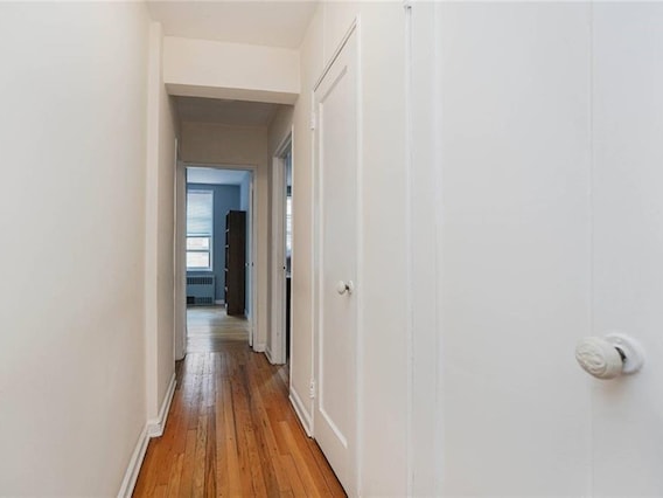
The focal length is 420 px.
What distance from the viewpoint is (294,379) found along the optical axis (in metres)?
2.93

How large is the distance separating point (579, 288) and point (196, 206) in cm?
854

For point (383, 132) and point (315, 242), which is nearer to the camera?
point (383, 132)

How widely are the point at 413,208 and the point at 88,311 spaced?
1.03 metres

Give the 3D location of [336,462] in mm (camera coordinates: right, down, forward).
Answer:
(23, 998, 1950)

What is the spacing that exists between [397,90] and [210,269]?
308 inches

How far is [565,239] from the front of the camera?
0.69 meters

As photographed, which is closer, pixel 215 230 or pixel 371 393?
pixel 371 393

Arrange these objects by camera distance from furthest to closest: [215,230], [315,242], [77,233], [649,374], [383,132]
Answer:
1. [215,230]
2. [315,242]
3. [383,132]
4. [77,233]
5. [649,374]

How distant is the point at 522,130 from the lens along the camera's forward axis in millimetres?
789

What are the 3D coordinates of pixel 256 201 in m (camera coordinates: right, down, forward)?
(-0.80, -0.50, 4.41)

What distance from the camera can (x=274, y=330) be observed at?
13.3 ft

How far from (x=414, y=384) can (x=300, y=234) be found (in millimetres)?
1742

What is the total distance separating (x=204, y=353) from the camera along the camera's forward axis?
4.38 m

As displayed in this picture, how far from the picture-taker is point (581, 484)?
66 centimetres

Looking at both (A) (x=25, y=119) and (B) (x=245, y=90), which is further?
(B) (x=245, y=90)

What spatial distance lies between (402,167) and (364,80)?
1.68ft

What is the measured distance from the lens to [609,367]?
0.58 metres

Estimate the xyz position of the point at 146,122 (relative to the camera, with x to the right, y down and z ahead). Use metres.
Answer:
(-1.05, -0.72, 2.34)

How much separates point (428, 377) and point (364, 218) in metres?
0.67

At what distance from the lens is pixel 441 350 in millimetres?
1079

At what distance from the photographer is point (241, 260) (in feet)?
23.6

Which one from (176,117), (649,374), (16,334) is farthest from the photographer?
(176,117)
